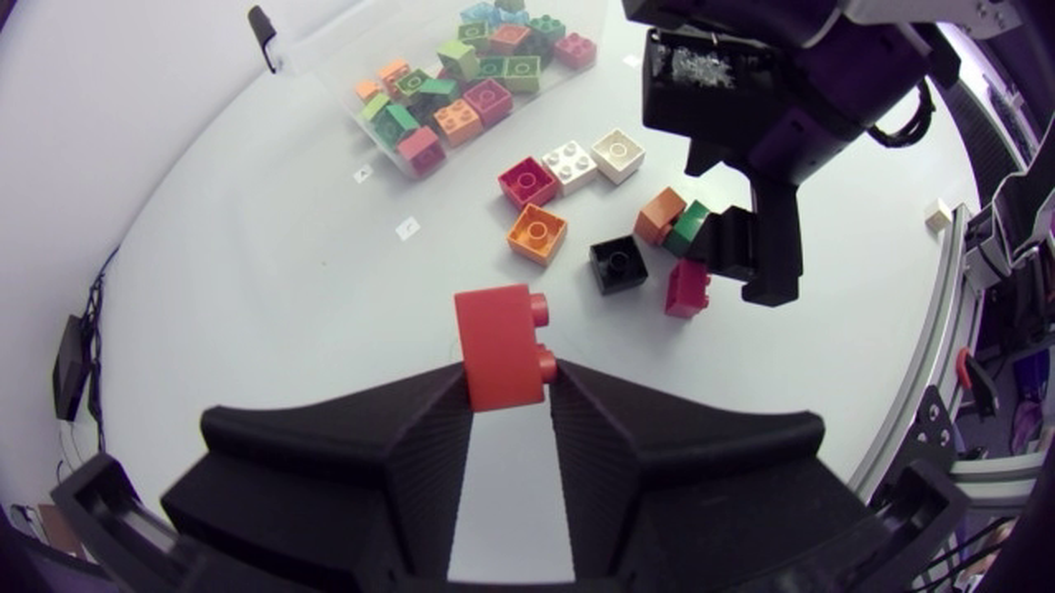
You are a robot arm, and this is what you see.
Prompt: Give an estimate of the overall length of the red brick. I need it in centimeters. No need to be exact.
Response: 3 centimeters.

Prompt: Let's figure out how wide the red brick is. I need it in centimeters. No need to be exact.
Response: 2 centimeters.

